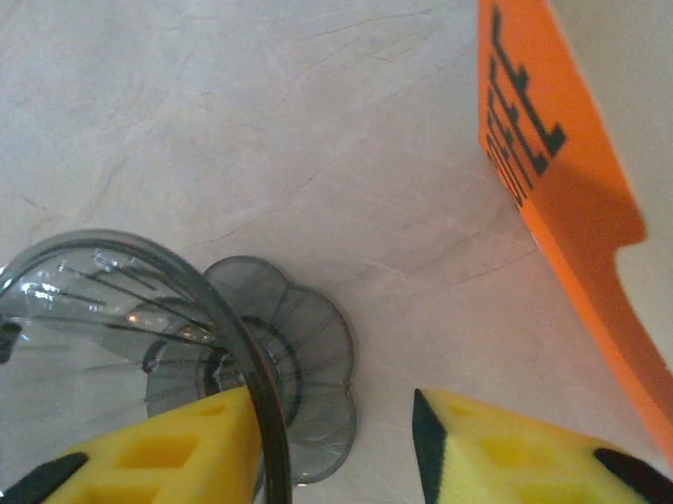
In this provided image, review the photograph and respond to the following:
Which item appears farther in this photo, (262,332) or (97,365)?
(262,332)

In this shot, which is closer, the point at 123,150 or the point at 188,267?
the point at 188,267

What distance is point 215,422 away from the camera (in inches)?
2.89

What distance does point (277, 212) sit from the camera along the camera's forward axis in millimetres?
174

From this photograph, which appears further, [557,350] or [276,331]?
[276,331]

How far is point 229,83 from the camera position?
185 mm

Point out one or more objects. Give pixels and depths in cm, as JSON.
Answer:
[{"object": "grey dripper", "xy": [127, 305], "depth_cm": 13.1}]

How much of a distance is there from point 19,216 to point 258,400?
8.74 inches

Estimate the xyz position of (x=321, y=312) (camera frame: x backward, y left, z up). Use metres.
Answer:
(-0.164, 0.004, -0.023)

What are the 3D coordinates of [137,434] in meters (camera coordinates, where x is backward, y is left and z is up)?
(-0.069, 0.033, -0.031)

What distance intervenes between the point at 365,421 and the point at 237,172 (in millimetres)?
116

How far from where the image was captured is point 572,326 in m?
0.135

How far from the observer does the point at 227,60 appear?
0.185 metres

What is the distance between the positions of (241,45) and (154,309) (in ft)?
0.400

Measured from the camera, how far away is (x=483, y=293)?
145mm

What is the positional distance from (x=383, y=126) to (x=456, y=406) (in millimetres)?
113

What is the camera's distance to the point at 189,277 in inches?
3.50

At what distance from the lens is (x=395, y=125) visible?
0.158 meters
